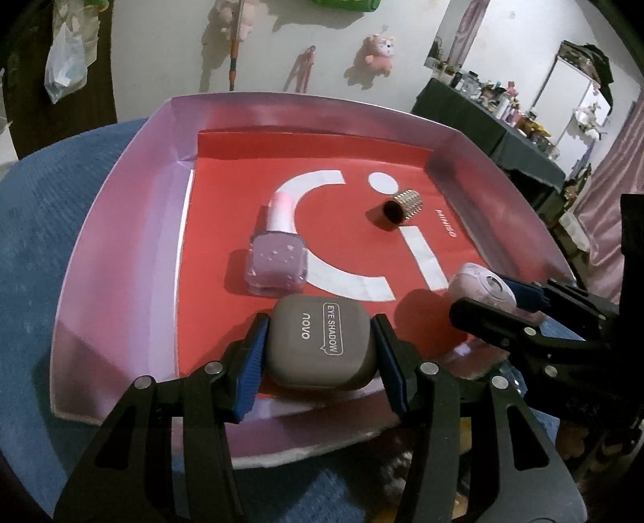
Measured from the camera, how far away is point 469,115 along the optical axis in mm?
975

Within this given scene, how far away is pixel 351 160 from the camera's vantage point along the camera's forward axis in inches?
9.65

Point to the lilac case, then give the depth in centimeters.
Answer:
[479,288], 12.1 centimeters

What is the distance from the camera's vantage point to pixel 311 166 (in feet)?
0.75

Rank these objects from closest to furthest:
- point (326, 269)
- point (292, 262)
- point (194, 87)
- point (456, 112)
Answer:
point (292, 262) → point (326, 269) → point (194, 87) → point (456, 112)

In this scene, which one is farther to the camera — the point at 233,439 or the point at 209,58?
the point at 209,58

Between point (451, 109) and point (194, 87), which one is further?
point (451, 109)

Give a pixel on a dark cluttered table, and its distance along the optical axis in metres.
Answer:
(503, 125), 0.874 metres

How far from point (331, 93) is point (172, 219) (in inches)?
54.04

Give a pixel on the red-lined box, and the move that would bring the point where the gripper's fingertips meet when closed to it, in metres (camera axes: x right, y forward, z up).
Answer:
(121,225), offset (-0.102, -0.033, 0.051)

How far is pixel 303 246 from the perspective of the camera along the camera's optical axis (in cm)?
14.7

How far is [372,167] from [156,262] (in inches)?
8.68

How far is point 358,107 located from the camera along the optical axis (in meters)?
0.20

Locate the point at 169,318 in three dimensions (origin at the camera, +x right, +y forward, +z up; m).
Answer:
(-0.085, 0.119, -0.035)

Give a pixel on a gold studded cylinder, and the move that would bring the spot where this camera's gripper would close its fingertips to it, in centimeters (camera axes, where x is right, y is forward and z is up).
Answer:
[403, 205], offset (6.7, 5.9, 7.6)

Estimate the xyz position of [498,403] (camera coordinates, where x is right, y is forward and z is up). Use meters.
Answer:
(0.055, 0.052, -0.045)

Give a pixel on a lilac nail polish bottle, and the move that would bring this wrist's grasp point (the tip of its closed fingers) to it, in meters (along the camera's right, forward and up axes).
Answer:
[278,258], offset (-0.023, 0.008, 0.034)

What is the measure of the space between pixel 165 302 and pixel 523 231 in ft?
0.98

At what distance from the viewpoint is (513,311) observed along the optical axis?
11.6 centimetres

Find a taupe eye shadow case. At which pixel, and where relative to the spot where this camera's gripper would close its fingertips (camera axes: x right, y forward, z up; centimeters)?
[320,342], offset (0.1, -3.1, -0.1)

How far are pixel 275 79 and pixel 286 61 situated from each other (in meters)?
0.12

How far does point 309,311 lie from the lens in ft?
0.37

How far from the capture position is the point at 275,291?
5.52 inches
